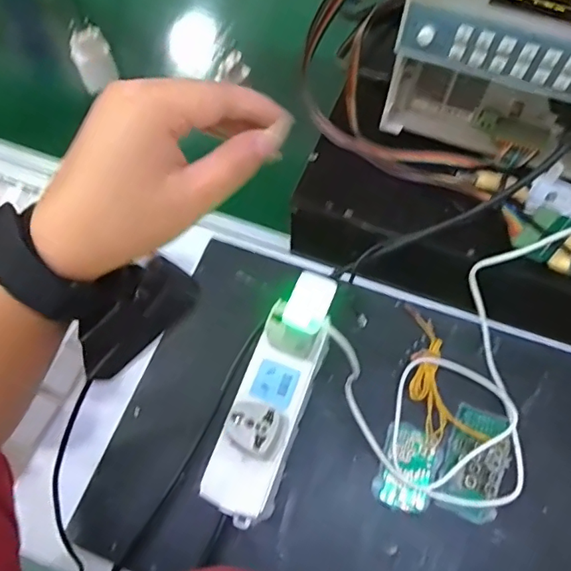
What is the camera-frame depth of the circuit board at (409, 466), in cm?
42.0
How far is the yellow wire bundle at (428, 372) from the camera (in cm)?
44.4
